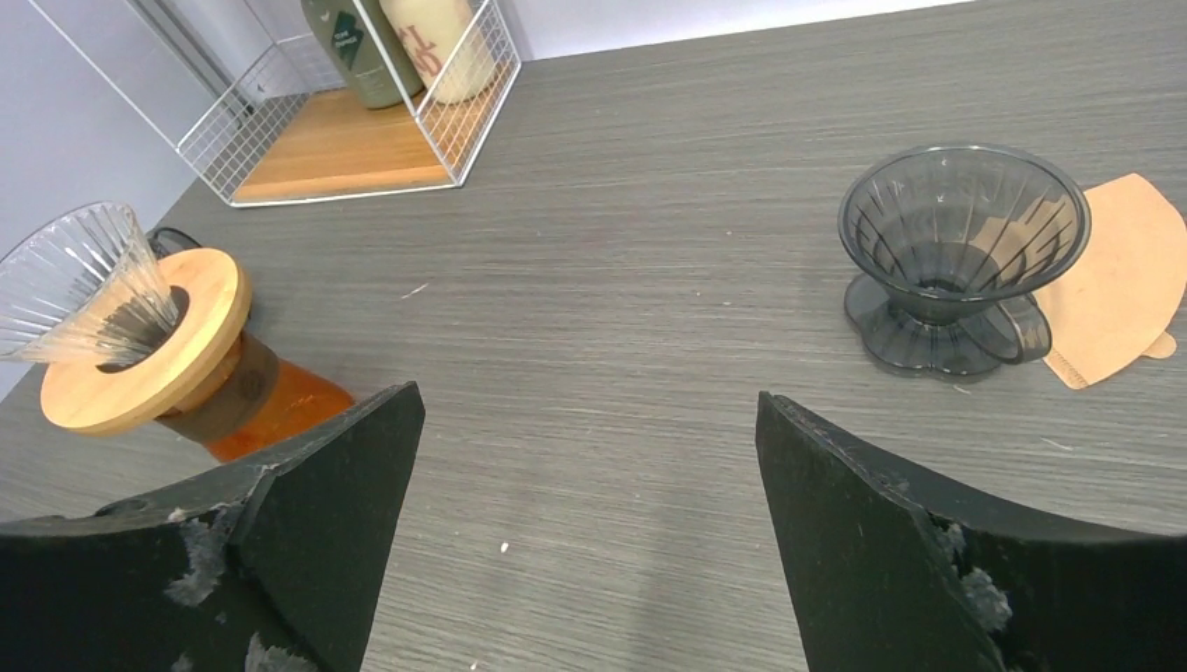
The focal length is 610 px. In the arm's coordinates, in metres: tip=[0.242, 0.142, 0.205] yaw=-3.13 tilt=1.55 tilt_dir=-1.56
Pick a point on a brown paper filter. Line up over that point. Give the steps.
Brown paper filter: pixel (1119, 280)
Going straight down, the gripper lands at: (716, 608)
Offset right in the image: about 0.242 m
Offset up in the image: about 0.150 m
Image right, in the arm's axes = (cos(yaw), sin(yaw)) = (cos(-3.13), sin(-3.13)) = (-1.000, -0.012)
Image up, in the arm's axes = (-sin(yaw), cos(yaw)) = (0.012, -1.000)
Move = offset right * image right + offset up * image up = 0.242 * (-1.000, -0.012) + 0.150 * (0.012, -1.000) = (-0.240, -0.153) m
Target = tip + move = (0.242, 0.142) + (-0.240, -0.153) = (0.002, -0.011) m
Length of the move = sqrt((-0.240)^2 + (-0.153)^2) = 0.285 m
Lined up to begin with (within 0.02 m)? 0.285 >= 0.02, so no
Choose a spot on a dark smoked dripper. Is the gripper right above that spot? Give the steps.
Dark smoked dripper: pixel (959, 251)
Going straight down, the gripper lands at: (716, 608)
Offset right in the image: about 0.164 m
Offset up in the image: about 0.168 m
Image right, in the arm's axes = (cos(yaw), sin(yaw)) = (cos(-3.13), sin(-3.13)) = (-1.000, -0.012)
Image up, in the arm's axes = (-sin(yaw), cos(yaw)) = (0.012, -1.000)
Move = offset right * image right + offset up * image up = 0.164 * (-1.000, -0.012) + 0.168 * (0.012, -1.000) = (-0.162, -0.170) m
Target = tip + move = (0.242, 0.142) + (-0.162, -0.170) = (0.080, -0.028) m
Length of the move = sqrt((-0.162)^2 + (-0.170)^2) = 0.235 m
Lined up (within 0.02 m)? 0.235 >= 0.02, so no
